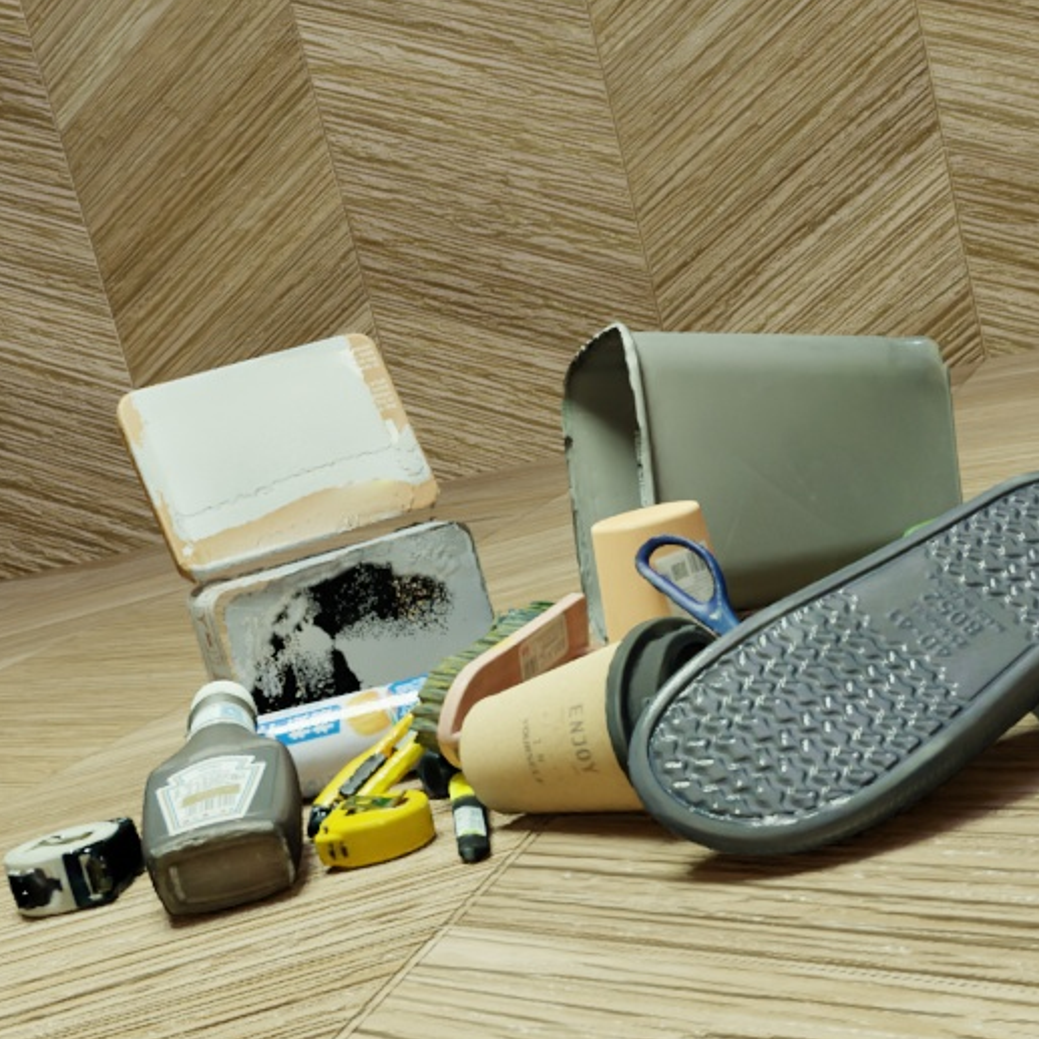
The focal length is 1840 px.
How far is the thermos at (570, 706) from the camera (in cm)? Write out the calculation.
Opposite edges: (461, 761), (713, 639)
Physical size across the view ≈ 13.3 cm
Size in pixels = √((713 - 461)² + (761 - 639)²) = 280 px
Distance from the camera = focal length × physical size / size in pixels = 1840 × 13.3 / 280 = 87.4 cm
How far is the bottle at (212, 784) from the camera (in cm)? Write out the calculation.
Opposite edges: (218, 680), (218, 911)
Physical size across the view ≈ 12.0 cm
Size in pixels = 911 - 680 = 231 px
Distance from the camera = focal length × physical size / size in pixels = 1840 × 12.0 / 231 = 95.6 cm
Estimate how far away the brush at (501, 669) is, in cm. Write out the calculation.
Opposite edges: (418, 740), (583, 595)
Physical size across the view ≈ 11.8 cm
Size in pixels = √((583 - 418)² + (740 - 595)²) = 220 px
Distance from the camera = focal length × physical size / size in pixels = 1840 × 11.8 / 220 = 98.7 cm
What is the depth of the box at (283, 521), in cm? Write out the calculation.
Opposite edges: (256, 357), (372, 688)
Physical size across the view ≈ 22.1 cm
Size in pixels = √((372 - 256)² + (688 - 357)²) = 351 px
Distance from the camera = focal length × physical size / size in pixels = 1840 × 22.1 / 351 = 115.9 cm
